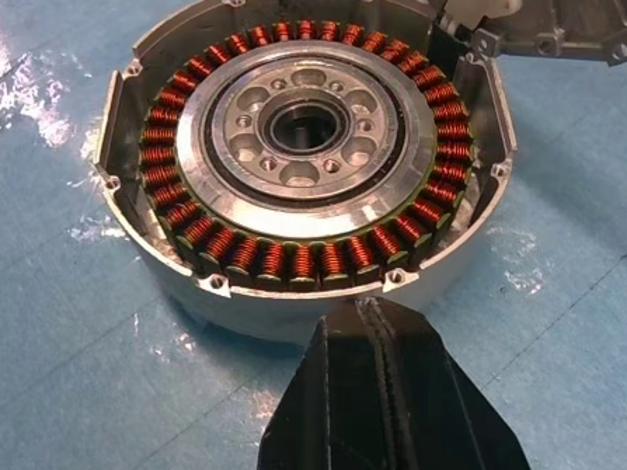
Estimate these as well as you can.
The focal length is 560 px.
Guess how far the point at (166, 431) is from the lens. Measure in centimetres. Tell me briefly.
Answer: 13.2 cm.
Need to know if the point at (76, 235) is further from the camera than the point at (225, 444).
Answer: yes
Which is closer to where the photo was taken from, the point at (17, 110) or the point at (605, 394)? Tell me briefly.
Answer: The point at (605, 394) is nearer the lens.
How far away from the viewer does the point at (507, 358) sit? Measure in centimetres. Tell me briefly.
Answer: Maybe 13.9 cm.
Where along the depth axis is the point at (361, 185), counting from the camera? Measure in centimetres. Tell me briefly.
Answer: It's roughly 12.6 cm from the lens.
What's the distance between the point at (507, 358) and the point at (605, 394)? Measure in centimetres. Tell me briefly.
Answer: Roughly 2.4 cm.
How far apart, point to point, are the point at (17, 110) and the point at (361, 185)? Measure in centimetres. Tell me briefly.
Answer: They're about 12.3 cm apart.
